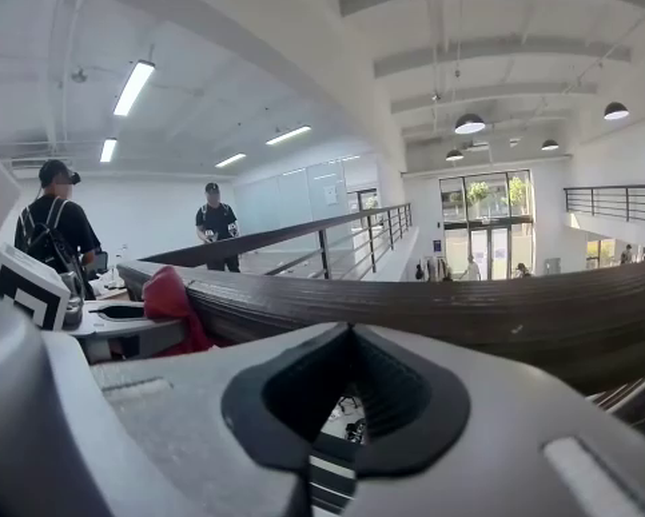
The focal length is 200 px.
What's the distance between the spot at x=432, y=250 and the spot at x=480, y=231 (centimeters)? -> 194.4 cm or so.
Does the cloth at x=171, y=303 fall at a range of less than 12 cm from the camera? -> Nope
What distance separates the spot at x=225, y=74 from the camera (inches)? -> Depth: 95.8 in.
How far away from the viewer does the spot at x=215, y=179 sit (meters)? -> It's about 5.996 m away.
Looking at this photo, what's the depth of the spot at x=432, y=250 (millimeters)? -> Around 6742 mm.
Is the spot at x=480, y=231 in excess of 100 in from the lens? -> Yep
